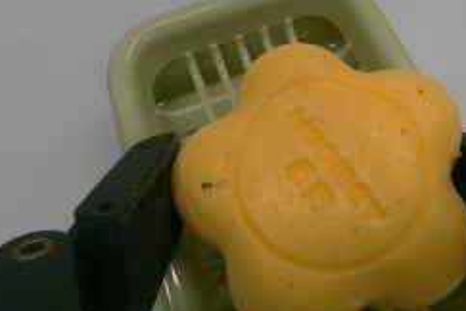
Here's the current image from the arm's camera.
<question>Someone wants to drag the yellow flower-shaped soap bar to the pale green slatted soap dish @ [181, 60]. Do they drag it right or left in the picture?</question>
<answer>left</answer>
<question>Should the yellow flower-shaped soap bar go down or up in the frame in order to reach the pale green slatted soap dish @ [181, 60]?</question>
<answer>up</answer>
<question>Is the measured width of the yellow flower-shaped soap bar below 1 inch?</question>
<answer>nope</answer>
